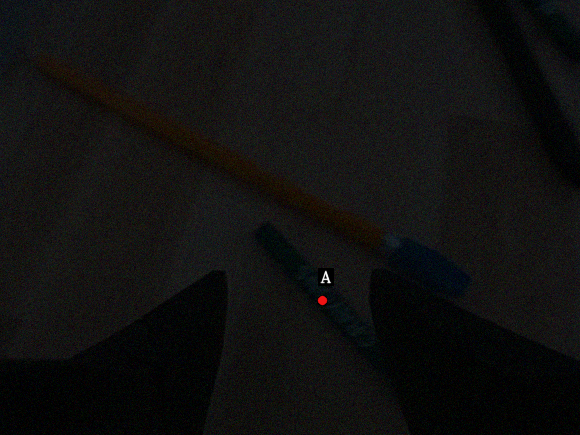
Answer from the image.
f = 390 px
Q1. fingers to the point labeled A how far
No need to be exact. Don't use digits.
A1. Seventeen millimetres.

